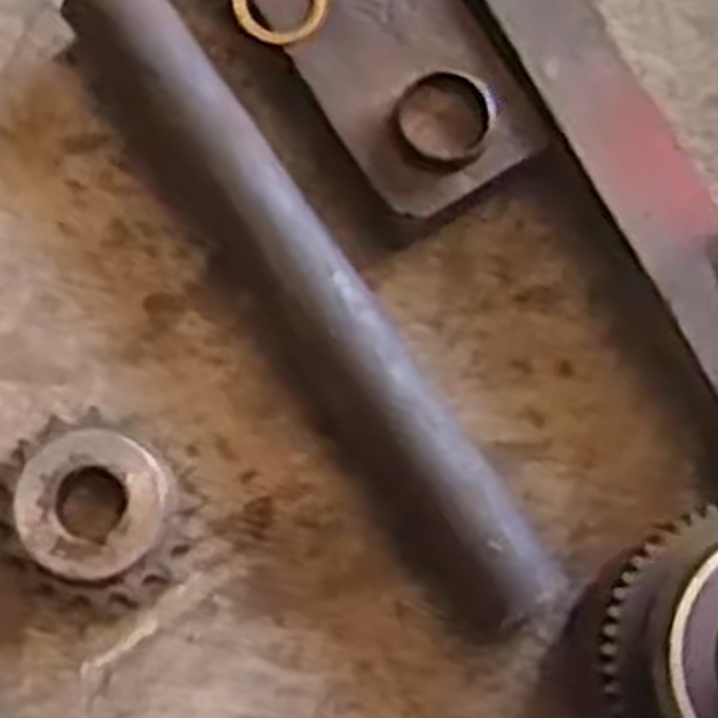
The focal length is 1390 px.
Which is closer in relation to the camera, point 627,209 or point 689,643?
point 689,643

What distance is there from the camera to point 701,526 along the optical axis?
1.918 ft

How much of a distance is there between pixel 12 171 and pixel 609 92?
0.318 metres

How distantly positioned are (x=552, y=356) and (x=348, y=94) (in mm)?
174

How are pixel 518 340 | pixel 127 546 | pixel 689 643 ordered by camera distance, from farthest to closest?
pixel 518 340 → pixel 127 546 → pixel 689 643

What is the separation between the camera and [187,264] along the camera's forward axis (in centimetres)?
73.3

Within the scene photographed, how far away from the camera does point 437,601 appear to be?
690mm

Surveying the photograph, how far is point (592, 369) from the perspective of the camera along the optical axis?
2.417 feet

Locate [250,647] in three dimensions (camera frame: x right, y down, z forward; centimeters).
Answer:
(-5.4, 14.4, 69.7)

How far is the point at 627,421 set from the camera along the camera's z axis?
2.396 feet

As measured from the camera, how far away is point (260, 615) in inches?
27.51

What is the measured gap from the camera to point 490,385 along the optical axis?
0.721 meters

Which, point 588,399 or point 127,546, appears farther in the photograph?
point 588,399

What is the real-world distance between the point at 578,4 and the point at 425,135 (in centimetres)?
10.5

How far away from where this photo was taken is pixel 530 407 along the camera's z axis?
2.393 ft

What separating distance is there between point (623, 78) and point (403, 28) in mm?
117

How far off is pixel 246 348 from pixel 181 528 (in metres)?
0.099

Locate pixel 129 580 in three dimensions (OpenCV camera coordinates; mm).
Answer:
(-112, 108, 683)

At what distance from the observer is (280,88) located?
0.745 meters

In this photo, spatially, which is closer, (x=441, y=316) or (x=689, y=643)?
(x=689, y=643)

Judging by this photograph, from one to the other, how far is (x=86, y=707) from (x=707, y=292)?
1.198ft

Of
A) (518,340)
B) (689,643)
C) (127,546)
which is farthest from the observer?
(518,340)

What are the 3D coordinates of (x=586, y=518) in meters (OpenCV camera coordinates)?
(0.115, 0.081, 0.707)
